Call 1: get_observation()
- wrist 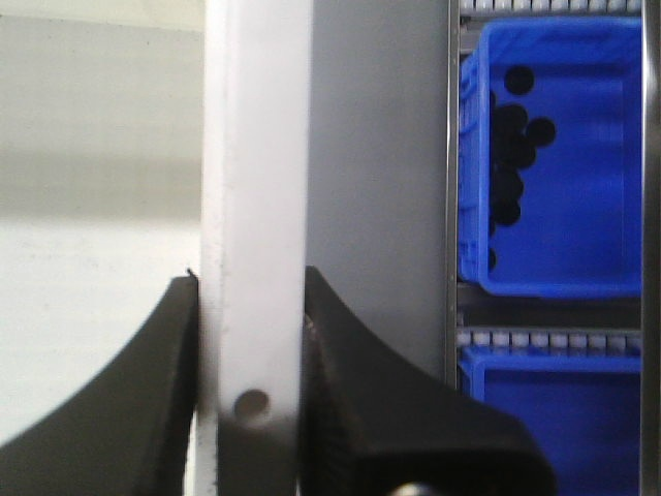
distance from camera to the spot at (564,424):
86.4 cm
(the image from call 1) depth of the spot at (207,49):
10.0 cm
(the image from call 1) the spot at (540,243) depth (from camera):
91.1 cm
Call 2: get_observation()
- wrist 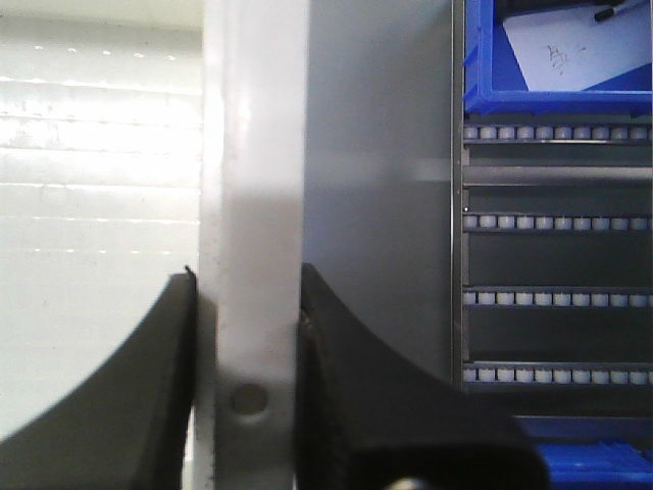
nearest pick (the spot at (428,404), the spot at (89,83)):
the spot at (428,404)
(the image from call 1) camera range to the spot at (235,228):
9.2 cm
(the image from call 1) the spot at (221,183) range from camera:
9.4 cm
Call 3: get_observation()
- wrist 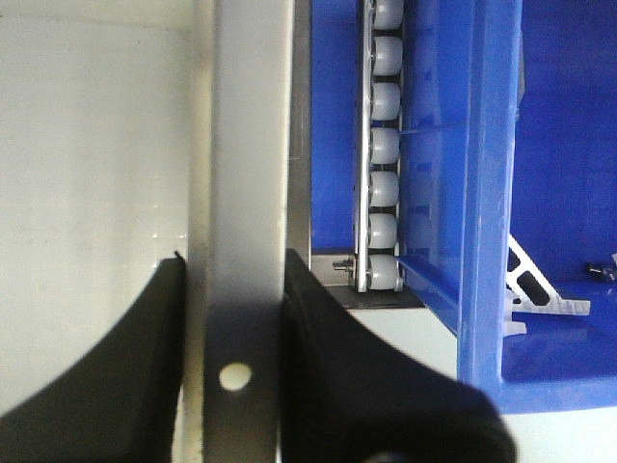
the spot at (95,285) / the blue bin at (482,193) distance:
22.6 cm
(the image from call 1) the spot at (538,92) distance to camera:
90.8 cm
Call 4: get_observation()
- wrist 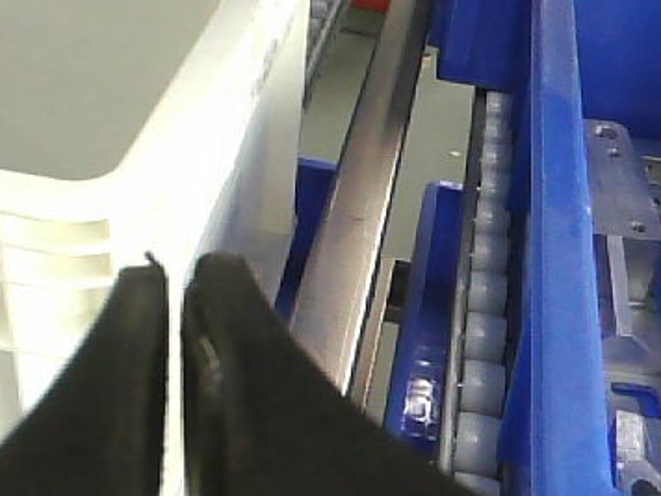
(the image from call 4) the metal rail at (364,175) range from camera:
53.9 cm
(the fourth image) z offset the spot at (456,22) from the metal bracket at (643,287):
14.3 cm
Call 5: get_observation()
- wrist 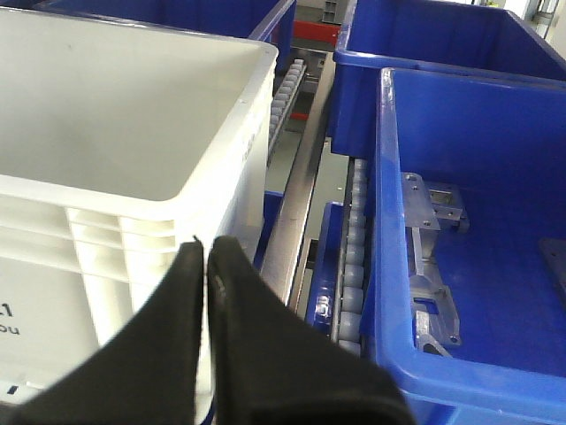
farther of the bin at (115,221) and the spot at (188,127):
the spot at (188,127)
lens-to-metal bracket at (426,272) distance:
47.5 cm
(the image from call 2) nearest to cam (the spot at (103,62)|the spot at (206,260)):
the spot at (206,260)
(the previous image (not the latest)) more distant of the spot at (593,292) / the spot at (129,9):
the spot at (129,9)
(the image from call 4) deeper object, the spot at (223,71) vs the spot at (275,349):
the spot at (223,71)
